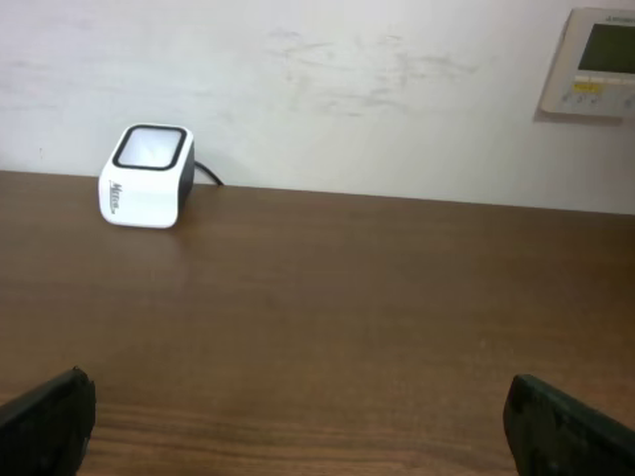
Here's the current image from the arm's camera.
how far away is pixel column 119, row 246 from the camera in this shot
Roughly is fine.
0.45 m
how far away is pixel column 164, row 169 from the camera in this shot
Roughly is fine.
0.48 m
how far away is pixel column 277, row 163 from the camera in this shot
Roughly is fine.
0.62 m
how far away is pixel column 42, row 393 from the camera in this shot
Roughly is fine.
0.08 m
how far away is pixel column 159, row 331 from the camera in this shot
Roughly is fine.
0.35 m
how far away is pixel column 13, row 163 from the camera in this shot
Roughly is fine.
0.60 m
